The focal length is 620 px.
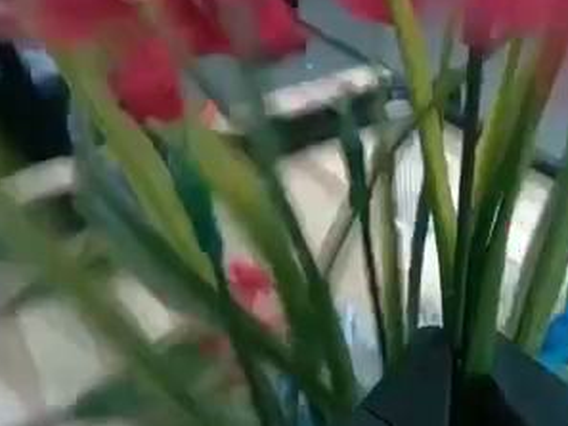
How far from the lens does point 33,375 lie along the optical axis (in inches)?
21.84

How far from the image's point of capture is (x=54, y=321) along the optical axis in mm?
612

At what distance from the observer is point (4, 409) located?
1.729 feet

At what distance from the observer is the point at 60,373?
1.808 ft

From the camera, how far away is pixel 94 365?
0.55 meters

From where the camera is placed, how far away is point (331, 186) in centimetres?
73.0
